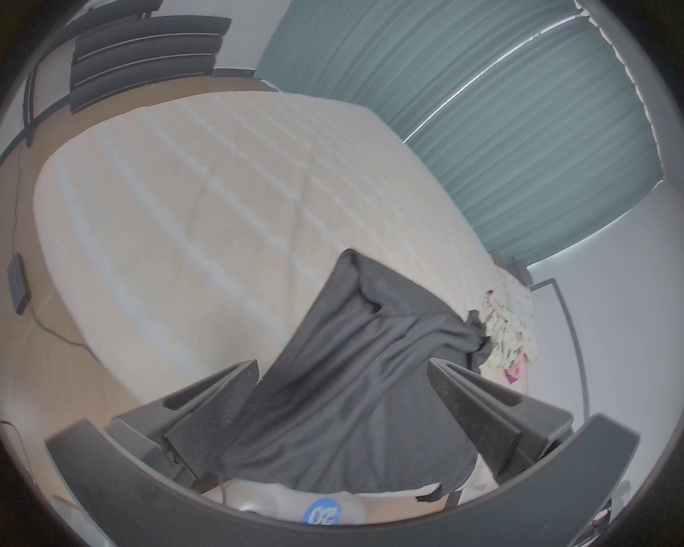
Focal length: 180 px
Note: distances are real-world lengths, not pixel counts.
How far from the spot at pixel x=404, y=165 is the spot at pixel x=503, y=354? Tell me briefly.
Just about 33.0 inches.
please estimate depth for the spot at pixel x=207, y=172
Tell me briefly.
7.3 inches, roughly.
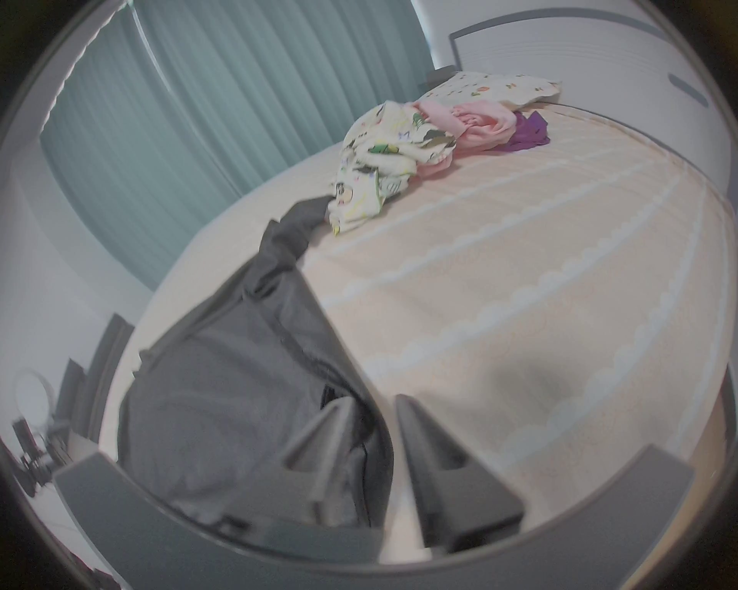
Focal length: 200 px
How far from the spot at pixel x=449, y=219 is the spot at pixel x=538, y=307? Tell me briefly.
Just about 5.0 inches.
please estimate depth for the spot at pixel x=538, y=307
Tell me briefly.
4.4 inches, roughly.
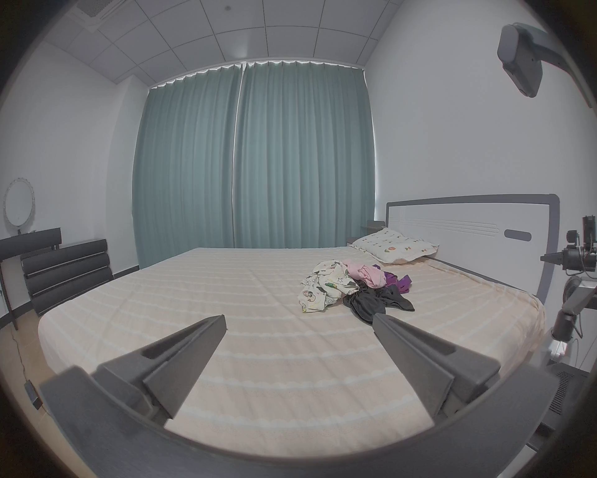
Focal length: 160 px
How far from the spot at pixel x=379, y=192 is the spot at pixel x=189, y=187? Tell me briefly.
Just about 90.8 inches.
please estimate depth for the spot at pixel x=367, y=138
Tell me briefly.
67.9 inches, roughly.
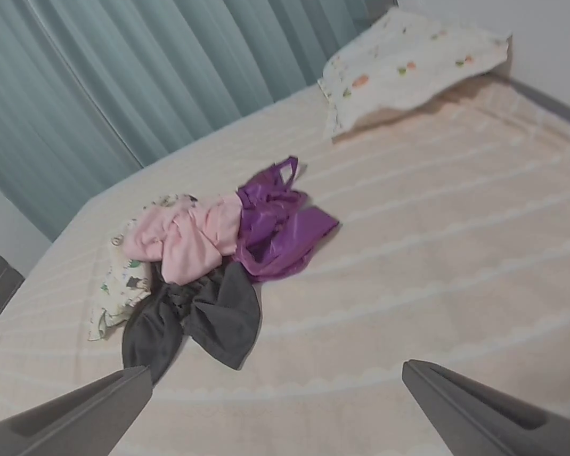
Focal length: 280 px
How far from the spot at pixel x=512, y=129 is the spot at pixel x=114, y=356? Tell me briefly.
Just about 31.3 inches.
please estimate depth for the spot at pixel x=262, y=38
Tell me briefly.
50.1 inches, roughly.
